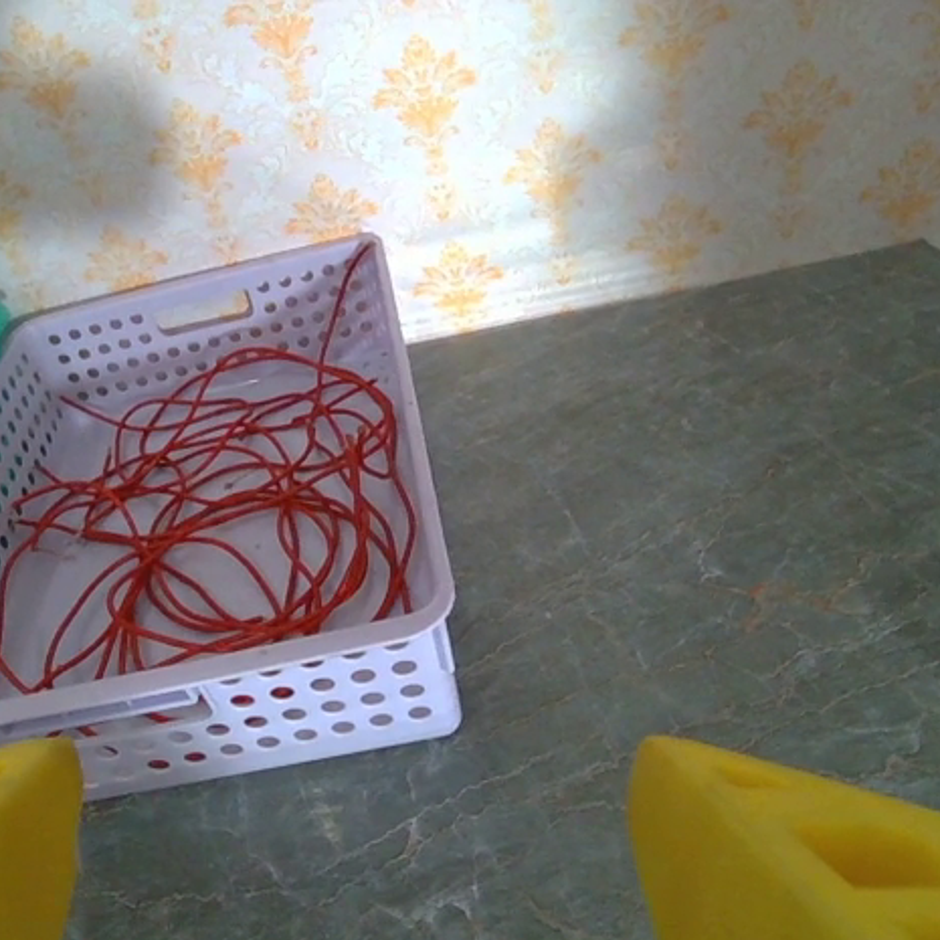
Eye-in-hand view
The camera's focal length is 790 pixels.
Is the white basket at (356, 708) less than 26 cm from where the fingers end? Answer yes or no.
yes
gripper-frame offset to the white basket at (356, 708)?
0.1 cm right, 13.0 cm down, 15.5 cm forward
